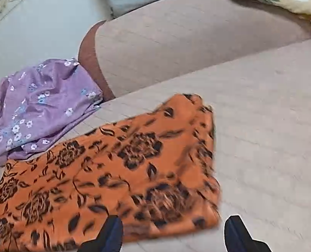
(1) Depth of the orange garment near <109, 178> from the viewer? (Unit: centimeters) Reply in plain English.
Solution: Looks like 34.2cm.
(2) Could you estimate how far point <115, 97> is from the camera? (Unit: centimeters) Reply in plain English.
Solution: I'd say 71.0cm.
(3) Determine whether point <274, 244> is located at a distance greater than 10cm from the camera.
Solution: Yep.
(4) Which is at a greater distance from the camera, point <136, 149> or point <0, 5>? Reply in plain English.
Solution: Point <0, 5>.
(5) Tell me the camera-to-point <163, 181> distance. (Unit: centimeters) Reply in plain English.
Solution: I'd say 29.2cm.
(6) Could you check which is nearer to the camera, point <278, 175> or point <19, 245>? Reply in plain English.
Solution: Looks like point <278, 175>.
